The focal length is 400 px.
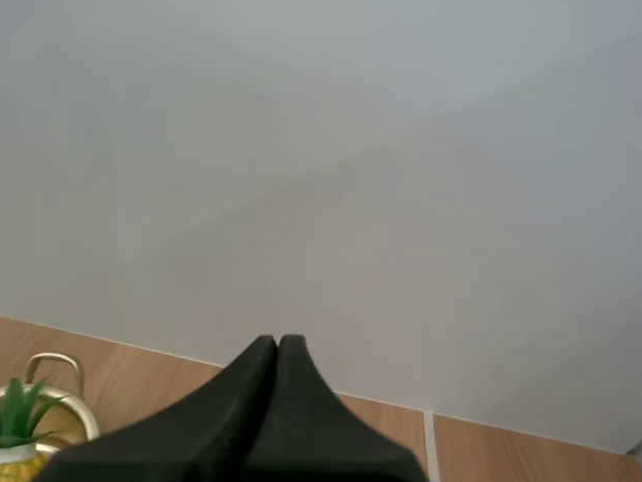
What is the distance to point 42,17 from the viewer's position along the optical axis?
0.31 m

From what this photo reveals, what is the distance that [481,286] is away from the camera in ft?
1.24

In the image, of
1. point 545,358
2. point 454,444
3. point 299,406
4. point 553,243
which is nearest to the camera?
point 299,406

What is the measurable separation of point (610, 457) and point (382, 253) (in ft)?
1.37

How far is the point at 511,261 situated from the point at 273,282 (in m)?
0.23

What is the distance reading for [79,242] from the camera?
1.415 feet

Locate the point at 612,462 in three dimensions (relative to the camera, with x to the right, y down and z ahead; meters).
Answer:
(0.367, 0.279, 0.490)

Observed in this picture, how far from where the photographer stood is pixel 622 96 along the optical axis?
0.27m

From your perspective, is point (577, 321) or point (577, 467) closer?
point (577, 321)

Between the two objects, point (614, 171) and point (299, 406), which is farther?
point (614, 171)

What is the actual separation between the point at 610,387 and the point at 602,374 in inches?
0.97

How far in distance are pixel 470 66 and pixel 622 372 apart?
0.36 metres

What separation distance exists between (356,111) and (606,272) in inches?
10.34

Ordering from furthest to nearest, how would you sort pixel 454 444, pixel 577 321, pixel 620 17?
1. pixel 454 444
2. pixel 577 321
3. pixel 620 17

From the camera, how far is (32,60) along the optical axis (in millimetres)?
327

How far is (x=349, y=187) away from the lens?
13.51 inches

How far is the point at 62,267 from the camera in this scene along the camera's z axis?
458 mm

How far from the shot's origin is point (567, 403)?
1.463 ft

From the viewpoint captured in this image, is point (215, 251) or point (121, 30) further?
point (215, 251)

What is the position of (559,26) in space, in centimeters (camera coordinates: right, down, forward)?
(15.5, -14.0, 25.6)

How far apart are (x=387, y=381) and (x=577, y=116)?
0.34m

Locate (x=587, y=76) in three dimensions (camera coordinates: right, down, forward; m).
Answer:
(0.182, -0.113, 0.269)

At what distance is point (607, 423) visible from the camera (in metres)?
0.45
